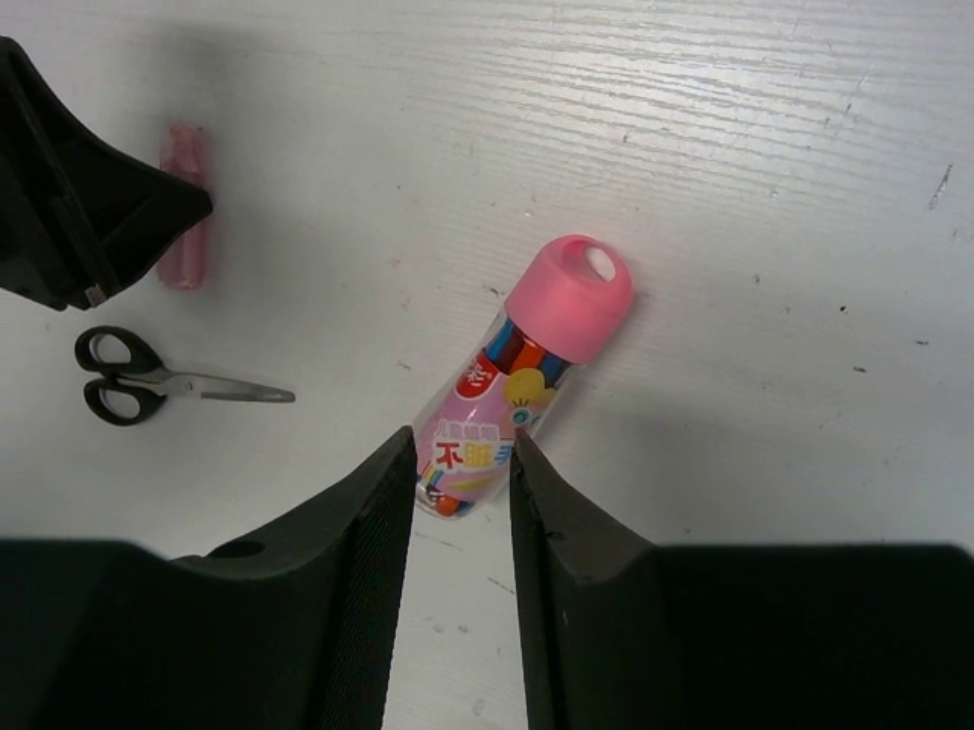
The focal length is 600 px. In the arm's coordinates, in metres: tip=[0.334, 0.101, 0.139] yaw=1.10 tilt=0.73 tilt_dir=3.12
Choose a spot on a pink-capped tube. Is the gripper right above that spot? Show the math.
Pink-capped tube: at (569, 303)
Going straight down, the gripper lands at: (556, 363)
Gap right in the image ≈ 0.005 m
Gap up in the image ≈ 0.024 m
Image right, in the arm's axes = (cos(yaw), sin(yaw)) = (cos(1.10), sin(1.10)) = (0.454, 0.891)
Image up, in the arm's axes = (-sin(yaw), cos(yaw)) = (-0.891, 0.454)
Move = gap right × image right + gap up × image up = 0.005 × (0.454, 0.891) + 0.024 × (-0.891, 0.454) = (-0.019, 0.015) m
Target = tip + move = (0.334, 0.101) + (-0.019, 0.015) = (0.315, 0.116) m
Distance to move = √((-0.019)² + 0.015²) = 0.024 m
Lined up (within 0.02 m)? 0.024 ≥ 0.02, so no
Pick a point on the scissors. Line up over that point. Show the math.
Scissors: at (140, 376)
Going straight down, the gripper lands at: (556, 363)
Gap right in the image ≈ -0.268 m
Gap up in the image ≈ -0.040 m
Image right, in the arm's axes = (cos(yaw), sin(yaw)) = (cos(1.10), sin(1.10)) = (0.454, 0.891)
Image up, in the arm's axes = (-sin(yaw), cos(yaw)) = (-0.891, 0.454)
Move = gap right × image right + gap up × image up = -0.268 × (0.454, 0.891) + (-0.040) × (-0.891, 0.454) = (-0.086, -0.257) m
Target = tip + move = (0.334, 0.101) + (-0.086, -0.257) = (0.248, -0.156) m
Distance to move = √((-0.086)² + (-0.257)²) = 0.271 m
Lined up to begin with (within 0.02 m)? 0.271 ≥ 0.02, so no
